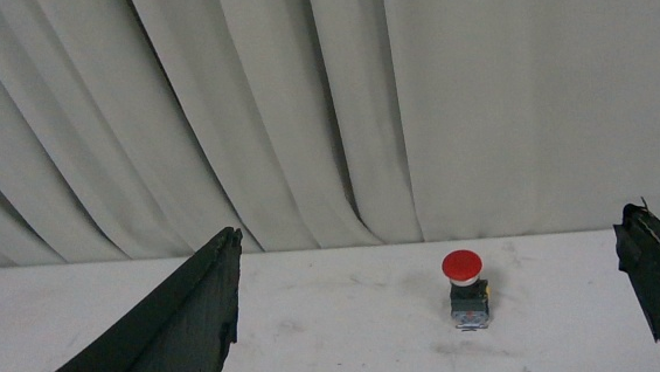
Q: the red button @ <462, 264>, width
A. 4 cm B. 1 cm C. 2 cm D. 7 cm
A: A
